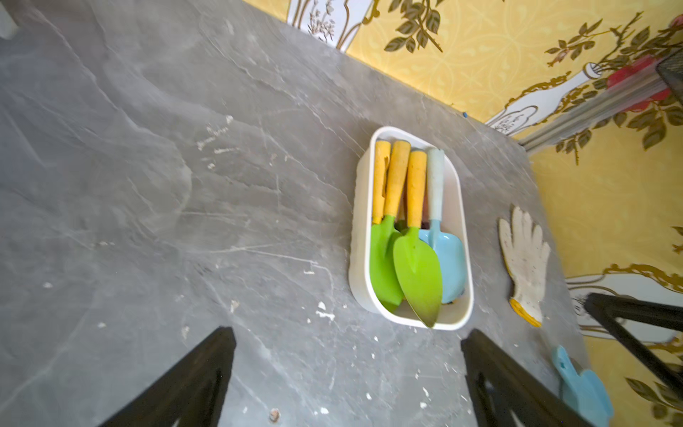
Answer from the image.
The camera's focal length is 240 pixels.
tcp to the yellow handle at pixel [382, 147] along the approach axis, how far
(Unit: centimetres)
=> 26.2 cm
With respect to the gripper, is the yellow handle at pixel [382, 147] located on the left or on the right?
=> Right
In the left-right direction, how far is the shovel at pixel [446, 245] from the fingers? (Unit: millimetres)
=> Right by 145 mm
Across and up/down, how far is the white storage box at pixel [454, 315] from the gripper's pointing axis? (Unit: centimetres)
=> Right by 13.8 cm and down by 15.7 cm
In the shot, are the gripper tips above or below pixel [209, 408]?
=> Above
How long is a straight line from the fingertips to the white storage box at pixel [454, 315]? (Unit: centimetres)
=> 25.4 cm
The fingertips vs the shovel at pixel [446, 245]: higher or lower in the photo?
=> Lower
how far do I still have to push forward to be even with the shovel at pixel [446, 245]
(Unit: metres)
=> 0.210 m
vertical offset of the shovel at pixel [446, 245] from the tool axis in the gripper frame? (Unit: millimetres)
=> Down by 105 mm
